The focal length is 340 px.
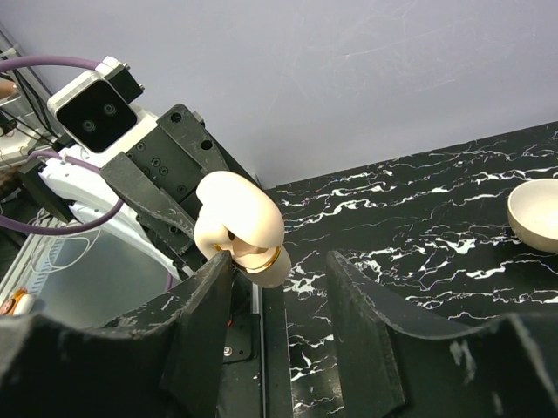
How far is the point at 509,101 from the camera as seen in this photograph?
661 mm

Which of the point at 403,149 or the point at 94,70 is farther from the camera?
the point at 403,149

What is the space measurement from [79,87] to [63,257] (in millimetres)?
661

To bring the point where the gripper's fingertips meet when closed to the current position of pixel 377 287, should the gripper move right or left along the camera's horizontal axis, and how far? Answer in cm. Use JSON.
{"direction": "right", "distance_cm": 2.9}

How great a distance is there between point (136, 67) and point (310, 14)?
0.31 meters

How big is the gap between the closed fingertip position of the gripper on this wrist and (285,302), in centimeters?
40.9

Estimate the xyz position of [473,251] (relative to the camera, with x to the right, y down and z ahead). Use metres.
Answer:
(0.292, 0.059, 0.517)

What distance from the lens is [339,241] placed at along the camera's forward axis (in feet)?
1.94

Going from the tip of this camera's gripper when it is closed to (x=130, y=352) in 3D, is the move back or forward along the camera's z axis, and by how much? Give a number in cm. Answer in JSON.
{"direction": "back", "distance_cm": 9.7}

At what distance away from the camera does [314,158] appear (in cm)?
74.1

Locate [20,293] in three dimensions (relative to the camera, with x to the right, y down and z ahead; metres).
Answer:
(-0.526, 0.163, 0.677)

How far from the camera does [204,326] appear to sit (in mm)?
96

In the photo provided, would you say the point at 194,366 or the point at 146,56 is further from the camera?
the point at 146,56

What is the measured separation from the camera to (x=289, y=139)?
70.7 centimetres

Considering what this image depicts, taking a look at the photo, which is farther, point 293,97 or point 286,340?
point 293,97

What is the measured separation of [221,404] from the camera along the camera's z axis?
0.46 m

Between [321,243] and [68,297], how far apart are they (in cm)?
50.5

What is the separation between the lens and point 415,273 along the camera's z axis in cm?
51.7

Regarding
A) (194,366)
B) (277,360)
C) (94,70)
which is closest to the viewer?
(194,366)

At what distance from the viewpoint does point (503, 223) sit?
1.760 feet

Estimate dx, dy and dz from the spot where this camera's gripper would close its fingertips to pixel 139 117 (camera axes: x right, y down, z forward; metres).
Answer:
(-0.105, -0.090, 0.104)

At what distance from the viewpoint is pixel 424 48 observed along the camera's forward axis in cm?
58.5

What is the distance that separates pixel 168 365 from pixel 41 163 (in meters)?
0.47

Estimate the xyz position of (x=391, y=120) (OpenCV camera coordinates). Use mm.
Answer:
(218, -185, 682)

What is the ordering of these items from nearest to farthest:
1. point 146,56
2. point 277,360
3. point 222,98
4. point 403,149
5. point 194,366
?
point 194,366 < point 277,360 < point 146,56 < point 222,98 < point 403,149

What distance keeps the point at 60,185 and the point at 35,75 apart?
0.28 metres

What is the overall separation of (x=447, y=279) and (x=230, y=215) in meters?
0.46
